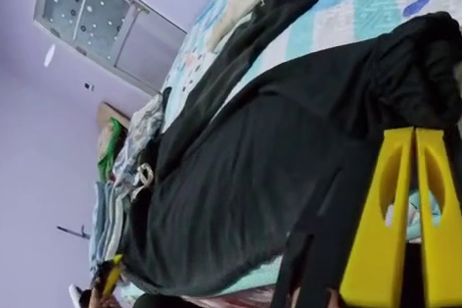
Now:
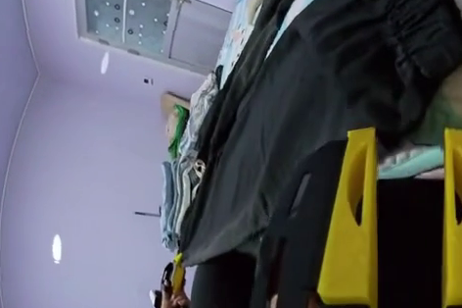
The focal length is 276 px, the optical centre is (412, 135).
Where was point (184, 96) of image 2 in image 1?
[122, 111]
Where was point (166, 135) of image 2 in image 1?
[98, 149]
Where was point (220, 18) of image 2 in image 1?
[174, 35]
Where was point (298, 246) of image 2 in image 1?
on the gripper
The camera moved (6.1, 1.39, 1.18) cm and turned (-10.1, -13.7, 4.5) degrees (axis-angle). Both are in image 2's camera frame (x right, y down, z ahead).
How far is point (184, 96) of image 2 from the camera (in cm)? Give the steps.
Match in image 1: (122, 111)
Lens distortion: too large to triangulate
Estimated depth ≈ 226.0 cm
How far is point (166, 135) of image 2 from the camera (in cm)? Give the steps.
Match in image 1: (98, 149)
Lens distortion: too large to triangulate
Estimated depth ≈ 221.0 cm
